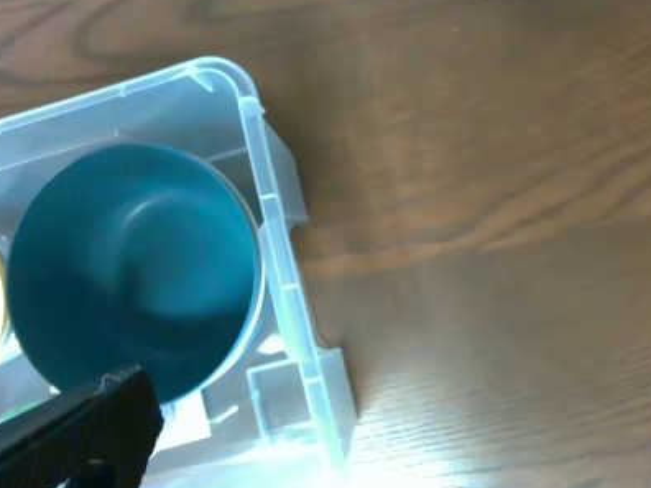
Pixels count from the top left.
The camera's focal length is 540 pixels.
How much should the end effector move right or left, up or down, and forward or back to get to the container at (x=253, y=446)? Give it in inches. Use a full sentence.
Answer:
The three-part move needed to put the fingertips on the container at (x=253, y=446) is 4.7 inches left, 10.2 inches down and 9.0 inches forward.
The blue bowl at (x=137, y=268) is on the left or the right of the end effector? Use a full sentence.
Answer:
To grasp the blue bowl, the jaws have to slide left.
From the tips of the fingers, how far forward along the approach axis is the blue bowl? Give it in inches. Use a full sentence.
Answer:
The gripper's remaining advance to be level with the blue bowl is 10.7 inches.
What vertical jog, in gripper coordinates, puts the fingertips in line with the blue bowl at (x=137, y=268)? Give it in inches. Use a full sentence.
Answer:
The TCP, moving up or down in the gripper's frame to center on the blue bowl at (x=137, y=268), needs to go 5.0 inches down.
